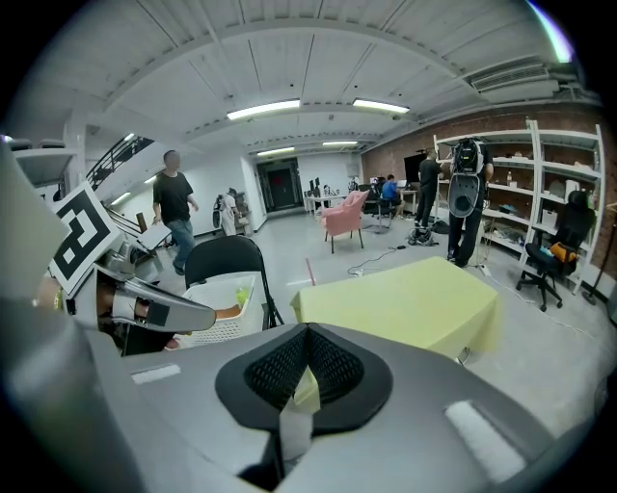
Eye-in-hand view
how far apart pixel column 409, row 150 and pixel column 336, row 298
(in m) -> 5.04 m
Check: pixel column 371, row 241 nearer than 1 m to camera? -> no
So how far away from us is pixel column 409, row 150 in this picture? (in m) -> 3.31 m
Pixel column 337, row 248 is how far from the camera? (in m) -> 2.29 m
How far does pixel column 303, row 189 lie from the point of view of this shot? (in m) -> 5.40 m
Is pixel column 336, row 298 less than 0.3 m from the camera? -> no
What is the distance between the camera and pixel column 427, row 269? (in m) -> 0.74 m
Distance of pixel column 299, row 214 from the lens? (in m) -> 5.55 m
